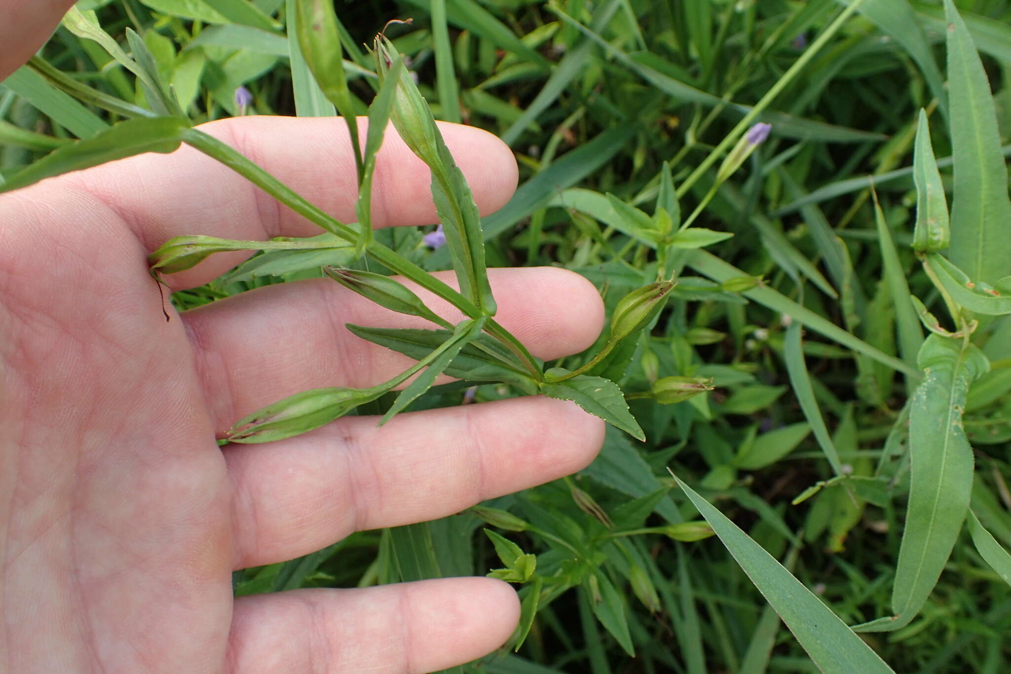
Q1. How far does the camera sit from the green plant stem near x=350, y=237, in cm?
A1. 18.5 cm

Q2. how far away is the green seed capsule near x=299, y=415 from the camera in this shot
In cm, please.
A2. 19.3 cm

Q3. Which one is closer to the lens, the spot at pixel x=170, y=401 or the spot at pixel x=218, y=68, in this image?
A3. The spot at pixel x=170, y=401

